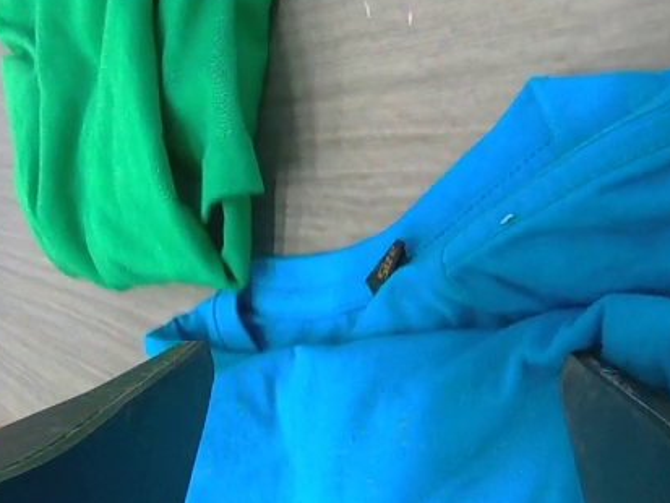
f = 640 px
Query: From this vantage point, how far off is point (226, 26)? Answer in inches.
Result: About 9.0 in from the camera.
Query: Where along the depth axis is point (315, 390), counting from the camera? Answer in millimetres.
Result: Close to 200 mm.
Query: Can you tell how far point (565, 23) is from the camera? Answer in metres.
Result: It's about 0.160 m away.
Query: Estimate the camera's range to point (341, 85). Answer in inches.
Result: Maybe 8.9 in.
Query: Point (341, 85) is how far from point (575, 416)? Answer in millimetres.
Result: Roughly 140 mm.
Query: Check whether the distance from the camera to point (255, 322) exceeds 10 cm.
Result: Yes
